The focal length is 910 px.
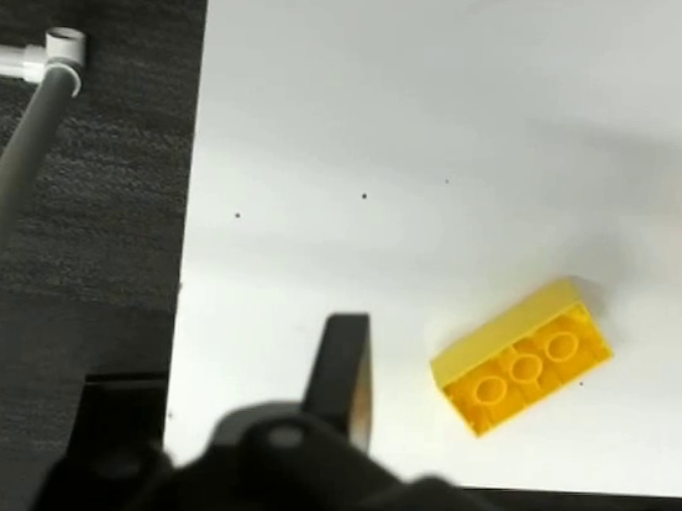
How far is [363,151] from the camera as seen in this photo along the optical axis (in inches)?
12.76

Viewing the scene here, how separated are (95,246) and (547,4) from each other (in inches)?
35.92

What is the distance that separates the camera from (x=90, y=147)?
108.9 cm

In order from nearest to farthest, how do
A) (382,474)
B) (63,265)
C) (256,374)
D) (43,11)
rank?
(382,474)
(256,374)
(43,11)
(63,265)

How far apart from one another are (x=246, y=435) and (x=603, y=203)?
255 mm

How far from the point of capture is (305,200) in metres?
0.33

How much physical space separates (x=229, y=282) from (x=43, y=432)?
0.99 m

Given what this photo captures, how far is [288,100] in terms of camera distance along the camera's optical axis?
12.40 inches

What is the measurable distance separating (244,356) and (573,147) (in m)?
0.15

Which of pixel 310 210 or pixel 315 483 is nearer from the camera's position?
pixel 315 483

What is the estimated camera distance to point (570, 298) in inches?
13.46

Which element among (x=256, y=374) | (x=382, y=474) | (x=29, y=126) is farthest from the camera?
(x=29, y=126)

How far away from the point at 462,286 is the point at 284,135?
9.1 cm

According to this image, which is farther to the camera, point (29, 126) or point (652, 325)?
point (29, 126)

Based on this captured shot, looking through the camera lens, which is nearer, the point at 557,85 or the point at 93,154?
the point at 557,85

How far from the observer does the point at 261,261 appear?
34.0cm

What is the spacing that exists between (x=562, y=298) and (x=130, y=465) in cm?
26.1

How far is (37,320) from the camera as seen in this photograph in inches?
46.28

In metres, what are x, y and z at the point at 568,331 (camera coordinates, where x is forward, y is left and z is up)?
(0.341, -0.088, -0.029)

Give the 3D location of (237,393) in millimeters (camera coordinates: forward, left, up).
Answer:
(365, 40, -55)

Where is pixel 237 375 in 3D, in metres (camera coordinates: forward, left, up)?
(0.361, 0.040, -0.048)

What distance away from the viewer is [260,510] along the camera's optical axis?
0.11m

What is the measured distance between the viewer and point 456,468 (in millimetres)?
391
